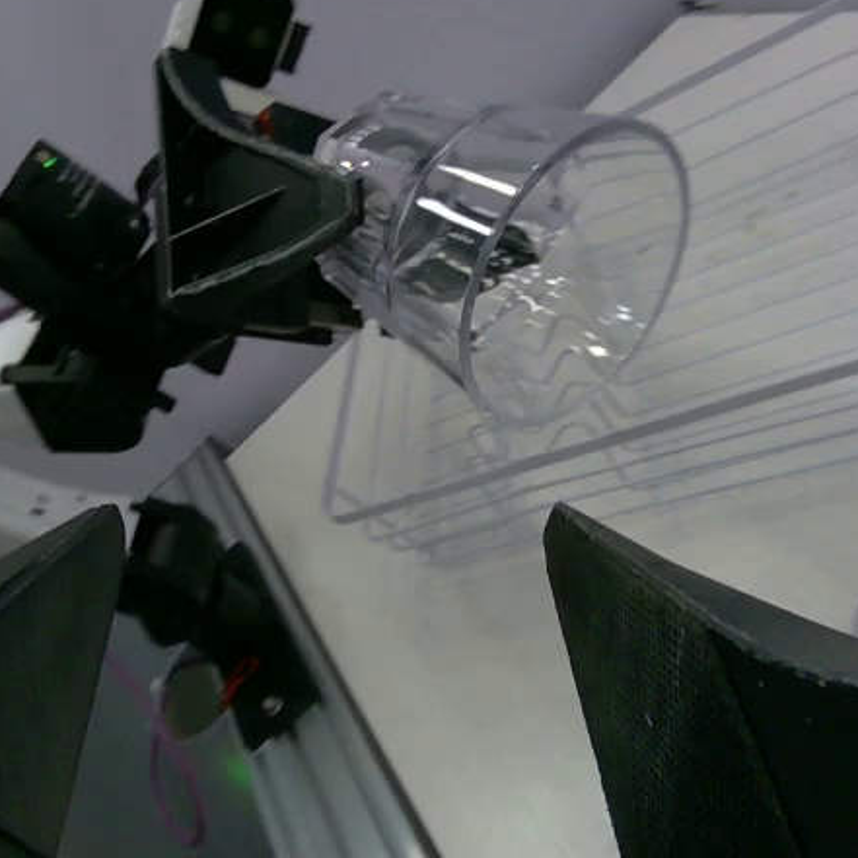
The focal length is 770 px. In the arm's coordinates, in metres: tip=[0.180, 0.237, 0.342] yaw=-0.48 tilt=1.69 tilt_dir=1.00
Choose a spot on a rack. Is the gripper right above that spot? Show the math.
Rack: pixel (790, 360)
Where the gripper would land: below the picture
Offset right in the picture ≈ 0.122 m
Offset up in the picture ≈ 0.280 m
Picture right, in the arm's axes = (cos(yaw), sin(yaw)) = (cos(-0.48), sin(-0.48)) = (0.887, -0.462)
Picture up, in the arm's axes = (-sin(yaw), cos(yaw)) = (0.462, 0.887)
Move = offset right · picture right + offset up · picture up = 0.122 · (0.887, -0.462) + 0.280 · (0.462, 0.887) = (0.238, 0.192) m
Goal = tip + move = (0.180, 0.237) + (0.238, 0.192) = (0.418, 0.429) m
Length of the move = √(0.238² + 0.192²) = 0.306 m
Lined up (within 0.02 m)? 0.306 ≥ 0.02, so no
